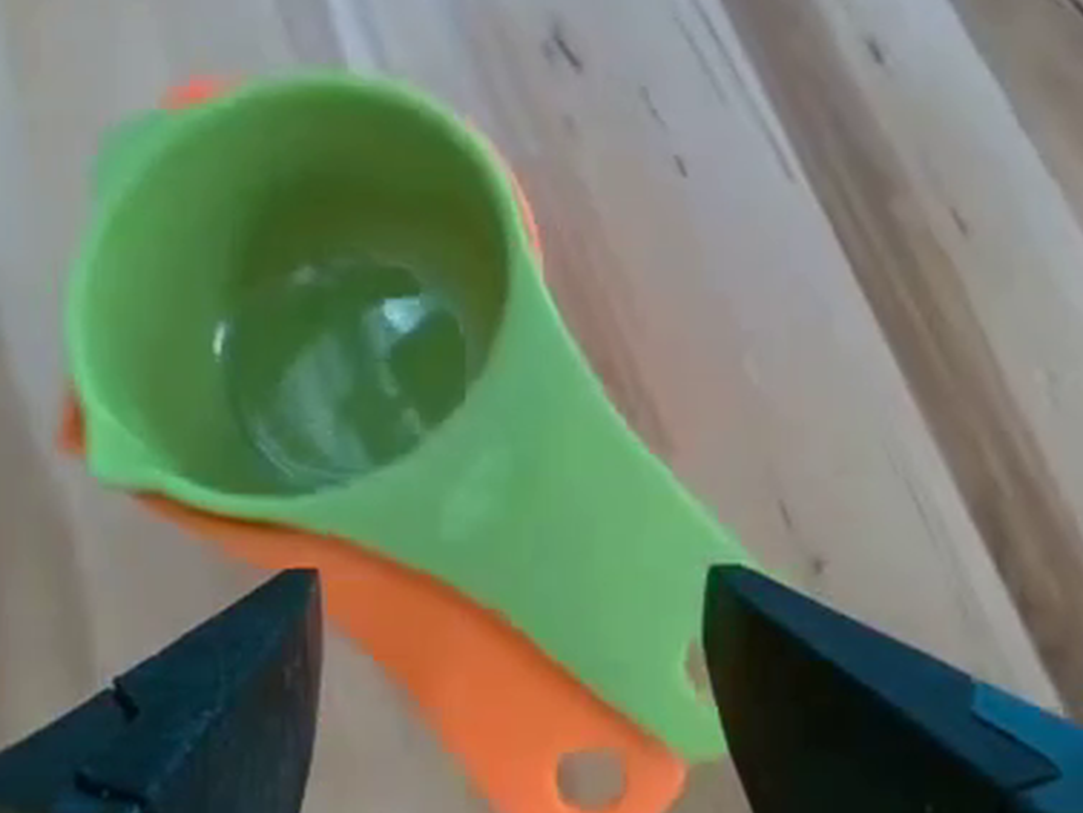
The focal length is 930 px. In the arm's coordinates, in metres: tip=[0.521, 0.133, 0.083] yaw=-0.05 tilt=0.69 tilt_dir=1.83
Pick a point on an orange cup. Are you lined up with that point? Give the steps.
Orange cup: pixel (478, 702)
Where the gripper would land if it went straight down: (556, 629)
Offset right in the image ≈ -0.012 m
Offset up in the image ≈ -0.011 m
Image right, in the arm's axes = (cos(yaw), sin(yaw)) = (cos(-0.05), sin(-0.05)) = (0.999, -0.050)
Image up, in the arm's axes = (-sin(yaw), cos(yaw)) = (0.050, 0.999)
Move = offset right × image right + offset up × image up = -0.012 × (0.999, -0.050) + (-0.011) × (0.050, 0.999) = (-0.013, -0.010) m
Target = tip + move = (0.521, 0.133) + (-0.013, -0.010) = (0.508, 0.123) m
Length of the move = √((-0.013)² + (-0.010)²) = 0.016 m
Lined up (within 0.02 m)? 0.016 < 0.02, so yes
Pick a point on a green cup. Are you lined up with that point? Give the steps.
Green cup: pixel (305, 328)
Where the gripper would land if it went straight down: (556, 629)
Offset right in the image ≈ -0.058 m
Offset up in the image ≈ 0.069 m
Image right, in the arm's axes = (cos(yaw), sin(yaw)) = (cos(-0.05), sin(-0.05)) = (0.999, -0.050)
Image up, in the arm's axes = (-sin(yaw), cos(yaw)) = (0.050, 0.999)
Move = offset right × image right + offset up × image up = -0.058 × (0.999, -0.050) + 0.069 × (0.050, 0.999) = (-0.054, 0.072) m
Target = tip + move = (0.521, 0.133) + (-0.054, 0.072) = (0.467, 0.205) m
Length of the move = √((-0.054)² + 0.072²) = 0.090 m
Lined up (within 0.02 m)? 0.090 ≥ 0.02, so no
